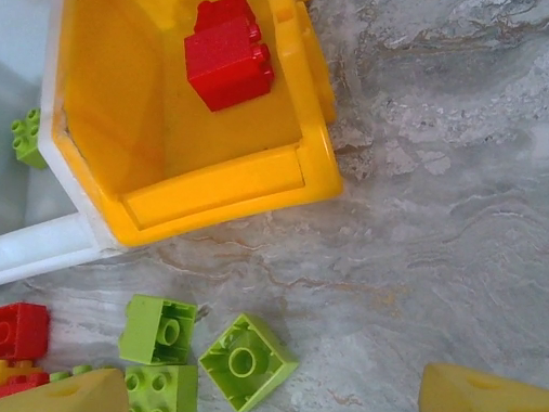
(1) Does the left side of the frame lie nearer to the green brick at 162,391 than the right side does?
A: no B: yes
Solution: B: yes
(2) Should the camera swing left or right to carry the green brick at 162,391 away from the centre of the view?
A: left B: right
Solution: B: right
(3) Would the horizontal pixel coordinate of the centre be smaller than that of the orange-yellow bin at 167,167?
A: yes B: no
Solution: B: no
